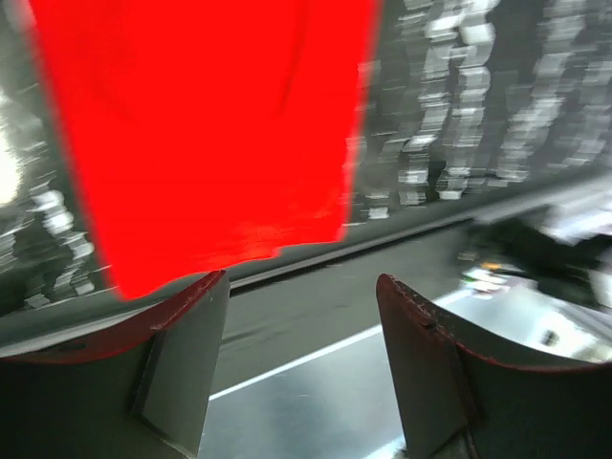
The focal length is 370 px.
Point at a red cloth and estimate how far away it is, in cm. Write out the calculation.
Position in the image: (208, 119)
Edges: (67, 149), (346, 149)
Apparent span = 346 - 67 = 279 px
True span ≈ 20.6 cm
Distance from the camera = focal length * true span / apparent span = 370 * 20.6 / 279 = 27.3 cm
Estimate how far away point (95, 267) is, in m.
0.270
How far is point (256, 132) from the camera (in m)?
0.273
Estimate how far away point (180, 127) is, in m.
0.247
